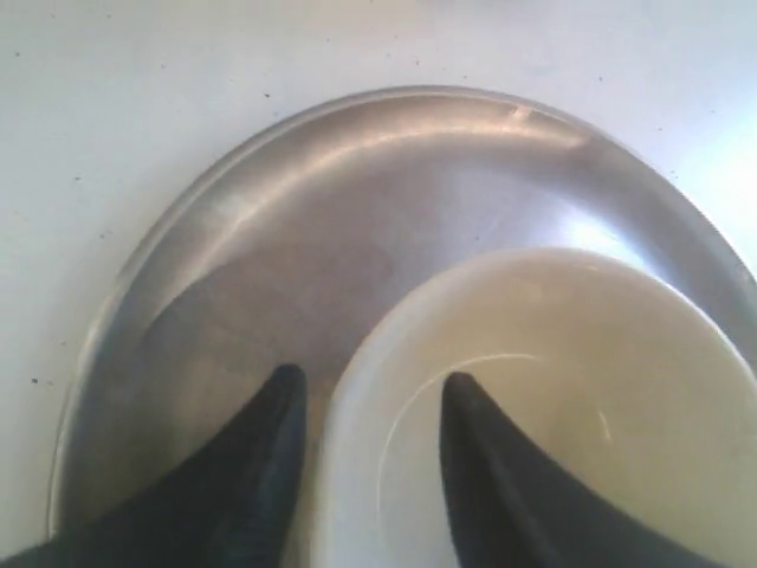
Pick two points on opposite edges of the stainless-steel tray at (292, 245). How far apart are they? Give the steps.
Physical size ≈ 22.2 cm
Opposite edges: (89, 339), (686, 201)
Size in pixels = √((686 - 89)² + (339 - 201)²) = 613 px
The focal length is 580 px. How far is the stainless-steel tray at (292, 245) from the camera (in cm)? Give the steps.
Distance = focal length · physical size / size in pixels = 580 · 22.2 / 613 = 21.0 cm
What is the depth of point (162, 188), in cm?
19.1
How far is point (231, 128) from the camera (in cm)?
20.4
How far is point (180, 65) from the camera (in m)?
0.208
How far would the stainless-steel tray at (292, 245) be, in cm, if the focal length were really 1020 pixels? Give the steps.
Distance = focal length · physical size / size in pixels = 1020 · 22.2 / 613 = 36.9 cm
